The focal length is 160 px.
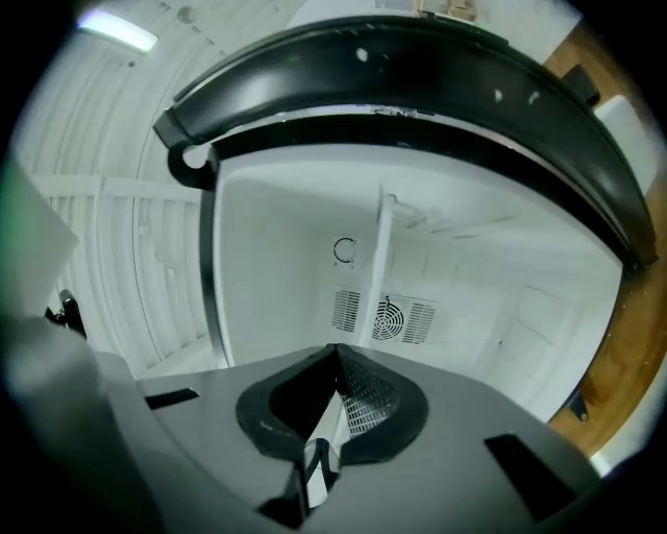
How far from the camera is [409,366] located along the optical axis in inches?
2.74

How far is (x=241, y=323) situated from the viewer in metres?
0.123

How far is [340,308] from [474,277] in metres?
0.266

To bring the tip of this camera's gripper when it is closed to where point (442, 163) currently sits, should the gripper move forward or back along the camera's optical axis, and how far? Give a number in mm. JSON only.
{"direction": "back", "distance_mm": 47}

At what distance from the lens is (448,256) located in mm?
245

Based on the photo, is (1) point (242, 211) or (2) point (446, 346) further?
(2) point (446, 346)

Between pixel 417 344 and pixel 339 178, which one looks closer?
pixel 339 178

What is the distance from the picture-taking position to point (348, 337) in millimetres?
314

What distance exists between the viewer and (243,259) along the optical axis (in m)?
0.117

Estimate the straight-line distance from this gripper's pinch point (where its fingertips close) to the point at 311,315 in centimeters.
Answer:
21.8

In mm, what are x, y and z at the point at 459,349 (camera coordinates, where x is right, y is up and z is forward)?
(263, -178, 259)

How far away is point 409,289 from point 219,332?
0.932ft

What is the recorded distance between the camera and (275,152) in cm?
7.7

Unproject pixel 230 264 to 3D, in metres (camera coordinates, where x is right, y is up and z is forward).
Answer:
(-0.080, 0.001, 0.108)

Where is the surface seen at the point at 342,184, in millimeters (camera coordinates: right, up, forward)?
(5, 54, 97)

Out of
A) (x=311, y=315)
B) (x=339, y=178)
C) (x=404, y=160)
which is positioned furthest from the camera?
(x=311, y=315)

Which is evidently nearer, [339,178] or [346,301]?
[339,178]

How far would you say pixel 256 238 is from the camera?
0.127m

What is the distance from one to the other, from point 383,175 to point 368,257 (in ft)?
0.674

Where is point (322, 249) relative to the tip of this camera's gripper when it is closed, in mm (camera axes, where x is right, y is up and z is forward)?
(-17, 83, 187)

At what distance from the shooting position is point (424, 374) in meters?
0.061

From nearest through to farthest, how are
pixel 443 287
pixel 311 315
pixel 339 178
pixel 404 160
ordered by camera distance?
pixel 404 160
pixel 339 178
pixel 443 287
pixel 311 315

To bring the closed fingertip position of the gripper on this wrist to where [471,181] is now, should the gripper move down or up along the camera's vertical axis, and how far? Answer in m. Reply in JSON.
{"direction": "up", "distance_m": 0.096}

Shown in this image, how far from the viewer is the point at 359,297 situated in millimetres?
295

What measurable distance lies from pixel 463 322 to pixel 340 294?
0.839 feet

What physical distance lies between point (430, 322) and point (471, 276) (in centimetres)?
11.6

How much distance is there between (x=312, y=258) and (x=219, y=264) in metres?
0.186
